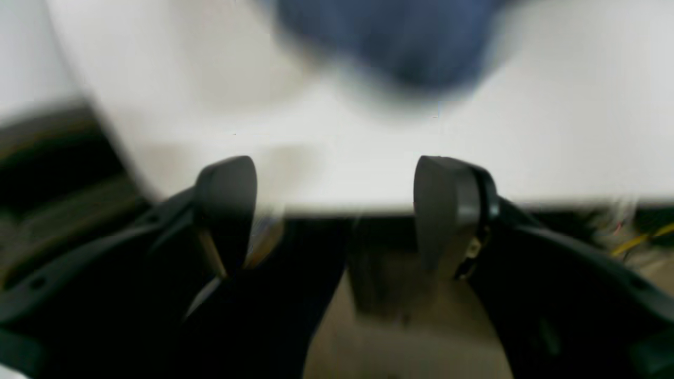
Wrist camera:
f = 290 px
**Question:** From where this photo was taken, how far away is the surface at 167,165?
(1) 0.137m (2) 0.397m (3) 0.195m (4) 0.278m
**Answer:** 4

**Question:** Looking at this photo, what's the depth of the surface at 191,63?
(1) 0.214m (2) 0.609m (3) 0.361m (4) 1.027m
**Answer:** 1

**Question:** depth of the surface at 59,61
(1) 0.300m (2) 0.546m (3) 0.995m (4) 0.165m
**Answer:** 1

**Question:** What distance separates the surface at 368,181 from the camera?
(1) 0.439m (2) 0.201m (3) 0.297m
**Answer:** 2

